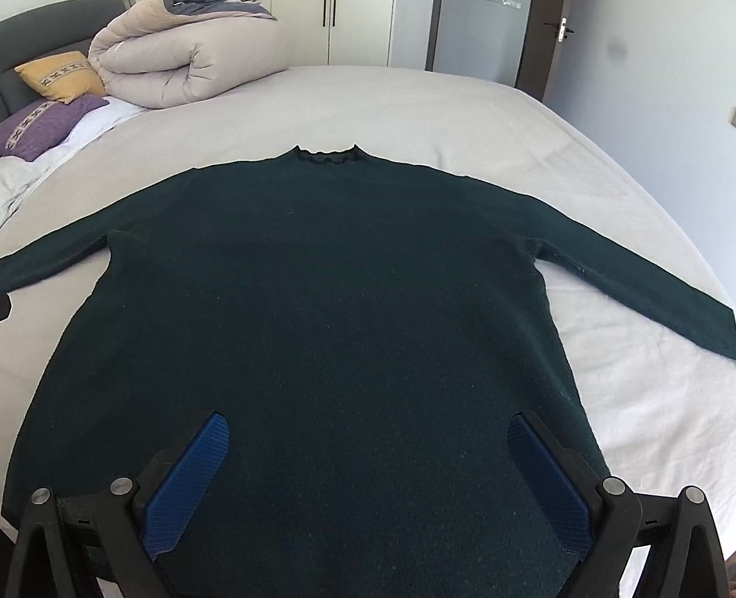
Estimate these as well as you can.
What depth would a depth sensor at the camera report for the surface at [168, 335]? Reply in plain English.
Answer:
The surface at [168, 335] has a depth from the camera of 29.4 cm.
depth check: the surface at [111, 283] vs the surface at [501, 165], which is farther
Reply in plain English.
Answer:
Checking the surface at [111, 283] against the surface at [501, 165], the farther from the camera turns out to be the surface at [501, 165].
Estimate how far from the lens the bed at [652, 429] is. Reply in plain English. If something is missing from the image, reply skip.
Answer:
The distance from the camera to the bed at [652, 429] comes out to 24.2 cm.
